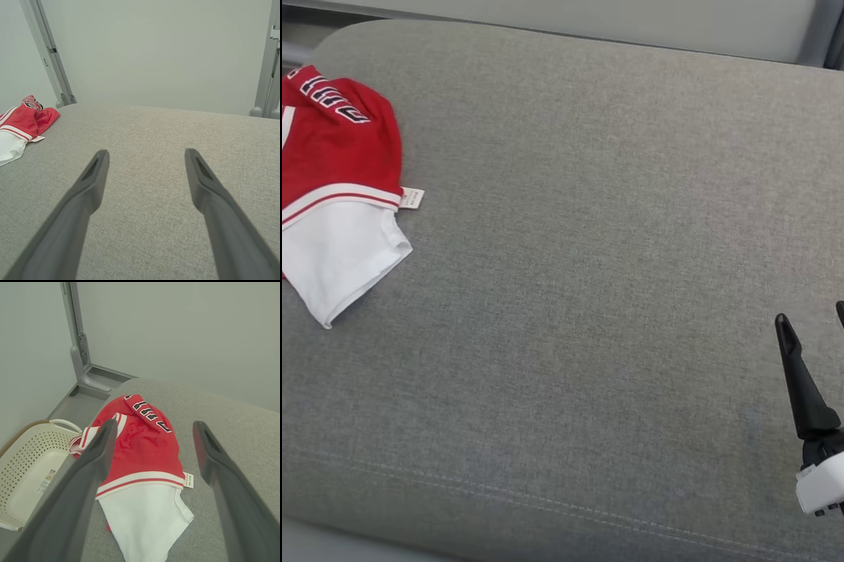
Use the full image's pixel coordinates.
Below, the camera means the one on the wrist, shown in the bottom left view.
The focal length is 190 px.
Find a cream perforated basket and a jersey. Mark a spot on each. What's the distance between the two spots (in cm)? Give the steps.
Cream perforated basket: pixel (17, 476), depth ≈ 60.9 cm
Jersey: pixel (142, 468), depth ≈ 28.1 cm
Gap across the image ≈ 43.8 cm
Depth gap = 60.9 − 28.1 = 32.8 cm
Total distance = √(gap across the image² + depth gap²) = √(43.8² + 32.8²) = 54.7 cm
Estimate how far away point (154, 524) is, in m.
0.251
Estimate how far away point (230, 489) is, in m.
0.067
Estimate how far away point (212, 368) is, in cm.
77.5
